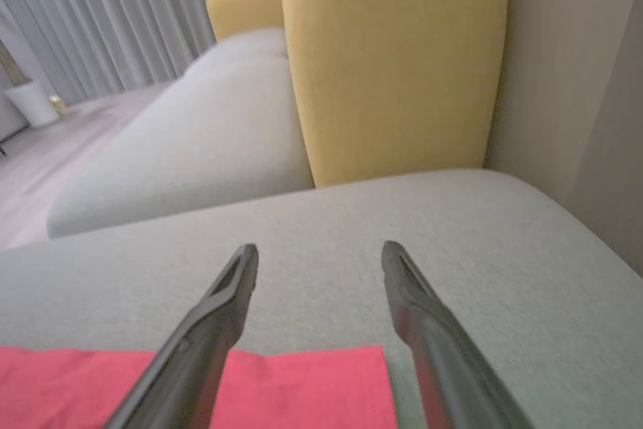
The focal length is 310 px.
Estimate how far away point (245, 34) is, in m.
2.251
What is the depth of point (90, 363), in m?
0.238
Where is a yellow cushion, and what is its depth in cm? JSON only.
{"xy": [397, 38], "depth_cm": 40.5}
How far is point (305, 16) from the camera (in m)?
0.406
